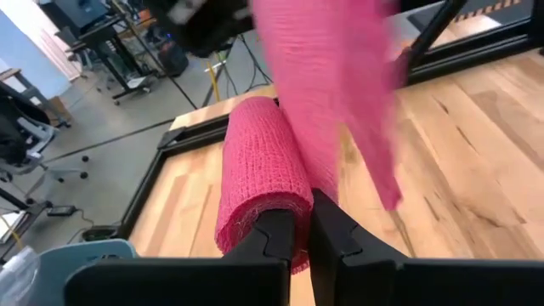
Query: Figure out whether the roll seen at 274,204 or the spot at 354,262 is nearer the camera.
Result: the spot at 354,262
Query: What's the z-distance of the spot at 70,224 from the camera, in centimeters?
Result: 231.7 cm
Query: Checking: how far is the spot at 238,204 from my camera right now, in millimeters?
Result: 85 mm
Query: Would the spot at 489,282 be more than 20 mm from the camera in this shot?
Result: yep
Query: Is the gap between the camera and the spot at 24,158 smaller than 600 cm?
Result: yep
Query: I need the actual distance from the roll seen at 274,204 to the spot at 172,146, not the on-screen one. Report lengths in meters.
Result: 0.584 m
